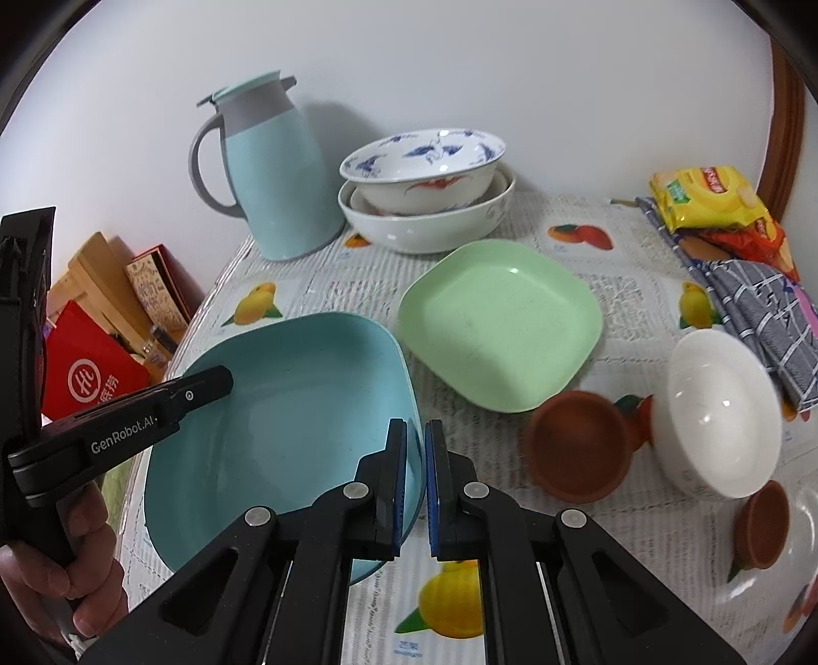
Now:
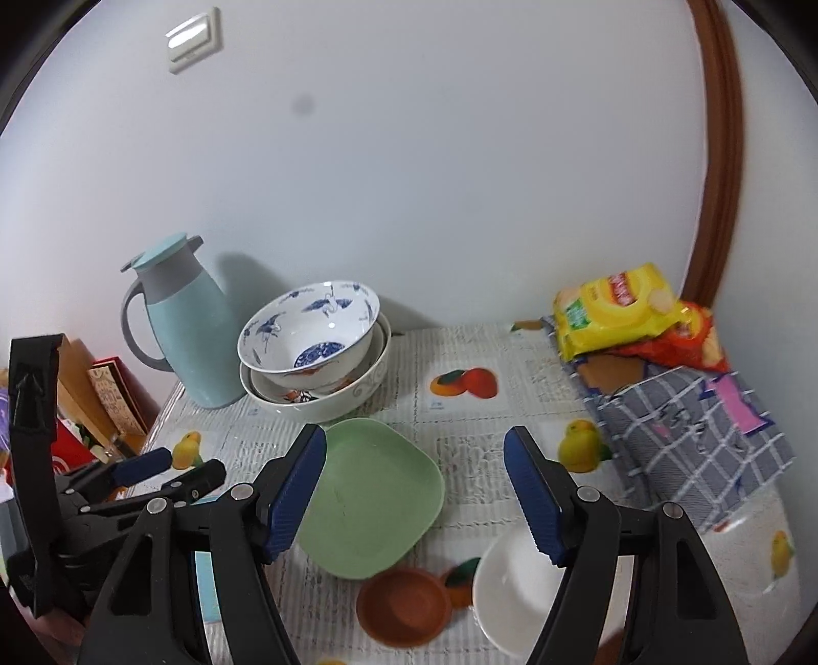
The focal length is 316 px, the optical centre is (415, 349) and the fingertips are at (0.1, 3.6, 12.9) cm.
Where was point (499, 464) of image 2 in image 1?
[631, 306]
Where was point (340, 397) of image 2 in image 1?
[472, 215]
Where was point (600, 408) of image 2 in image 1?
[709, 273]
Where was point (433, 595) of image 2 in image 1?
[607, 429]
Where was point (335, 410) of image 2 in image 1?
[459, 238]
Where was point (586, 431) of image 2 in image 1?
[698, 293]
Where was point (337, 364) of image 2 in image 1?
[470, 183]
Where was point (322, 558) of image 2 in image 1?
[464, 391]
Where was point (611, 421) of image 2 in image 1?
[721, 284]
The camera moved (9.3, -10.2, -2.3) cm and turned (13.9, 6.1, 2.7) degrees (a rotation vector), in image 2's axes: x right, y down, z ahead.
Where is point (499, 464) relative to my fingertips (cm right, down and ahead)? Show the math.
In image 1: (631, 306)
Lens distortion: too large to triangulate
Depth: about 29.2 cm
Right of the camera: about 8.4 cm
Down from the camera: about 11.5 cm
Offset = (right, down, depth) - fingertips = (8.4, 11.5, 29.2) - (0.1, 3.6, 12.9) = (8.3, 7.9, 16.3) cm
Would closing now pinch that exact spot? no
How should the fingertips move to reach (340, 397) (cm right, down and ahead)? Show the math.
In image 1: (472, 215)
Lens distortion: too large to triangulate
Depth: about 30.4 cm
Right of the camera: about -7.4 cm
Down from the camera: about 4.8 cm
Offset = (right, down, depth) - fingertips = (-7.4, 4.8, 30.4) - (0.1, 3.6, 12.9) = (-7.5, 1.2, 17.5) cm
Would closing now pinch that exact spot? no
